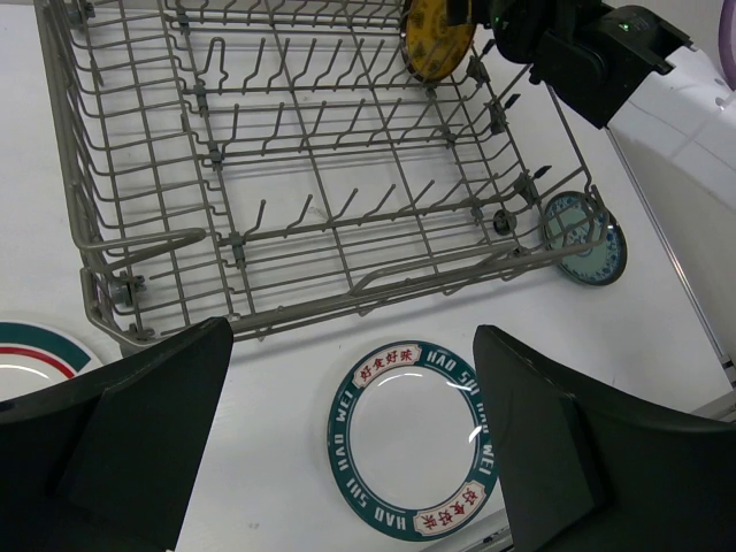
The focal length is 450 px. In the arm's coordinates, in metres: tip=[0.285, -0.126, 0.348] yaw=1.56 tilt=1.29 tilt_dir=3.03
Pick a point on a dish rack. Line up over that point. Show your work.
Dish rack: pixel (265, 173)
Where the gripper would land: (250, 420)
Gap right in the picture: about -0.014 m (as if seen from straight overhead; perspective puts the point's pixel right of the landing spot)
Gap up in the picture: about 0.273 m
Picture right, in the arm's axes = (cos(yaw), sin(yaw)) = (cos(1.56), sin(1.56)) = (0.011, 1.000)
Picture up, in the arm's axes = (-sin(yaw), cos(yaw)) = (-1.000, 0.011)
Move = gap right * picture right + gap up * picture up = -0.014 * (0.011, 1.000) + 0.273 * (-1.000, 0.011) = (-0.273, -0.011) m
Target = tip + move = (0.285, -0.126) + (-0.273, -0.011) = (0.012, -0.137) m
Length of the move = sqrt((-0.273)^2 + (-0.011)^2) = 0.273 m
Lined up already (within 0.02 m)? 0.273 >= 0.02, so no
